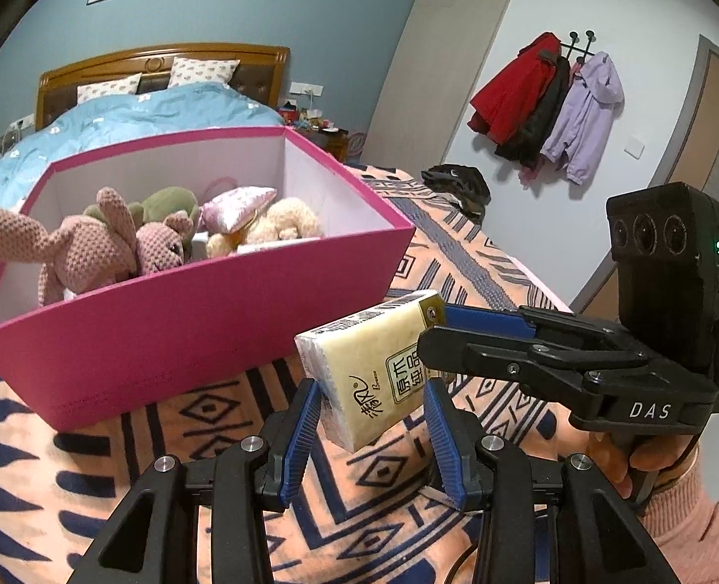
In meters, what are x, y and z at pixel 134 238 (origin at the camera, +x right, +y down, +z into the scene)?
(-0.162, -0.041, 0.173)

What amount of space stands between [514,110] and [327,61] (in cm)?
141.2

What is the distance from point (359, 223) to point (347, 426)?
0.612 feet

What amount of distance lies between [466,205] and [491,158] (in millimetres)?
344

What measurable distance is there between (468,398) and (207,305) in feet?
0.730

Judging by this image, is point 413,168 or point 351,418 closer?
point 351,418

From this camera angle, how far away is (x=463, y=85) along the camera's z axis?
1.497 metres

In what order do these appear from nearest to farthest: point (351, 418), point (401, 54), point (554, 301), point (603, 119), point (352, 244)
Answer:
point (351, 418) < point (352, 244) < point (554, 301) < point (603, 119) < point (401, 54)

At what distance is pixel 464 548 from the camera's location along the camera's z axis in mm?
143

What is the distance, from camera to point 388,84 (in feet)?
6.616

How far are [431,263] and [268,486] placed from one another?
1.177 ft

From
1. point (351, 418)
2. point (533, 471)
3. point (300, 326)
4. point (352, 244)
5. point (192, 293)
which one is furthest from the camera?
point (300, 326)

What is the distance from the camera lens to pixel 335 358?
11.3cm

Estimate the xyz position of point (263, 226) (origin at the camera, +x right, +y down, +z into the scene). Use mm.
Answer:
(-94, -64, 283)

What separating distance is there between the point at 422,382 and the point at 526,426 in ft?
0.600

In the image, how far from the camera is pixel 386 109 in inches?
82.36

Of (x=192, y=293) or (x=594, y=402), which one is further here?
(x=192, y=293)

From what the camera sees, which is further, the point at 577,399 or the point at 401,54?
the point at 401,54

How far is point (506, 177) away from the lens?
145.2cm

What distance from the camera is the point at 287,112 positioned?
1869 mm

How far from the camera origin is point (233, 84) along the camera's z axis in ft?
4.909

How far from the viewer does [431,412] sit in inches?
3.95

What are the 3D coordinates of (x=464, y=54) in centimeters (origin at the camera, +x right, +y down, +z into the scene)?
(63.4, -152.6, 140.8)
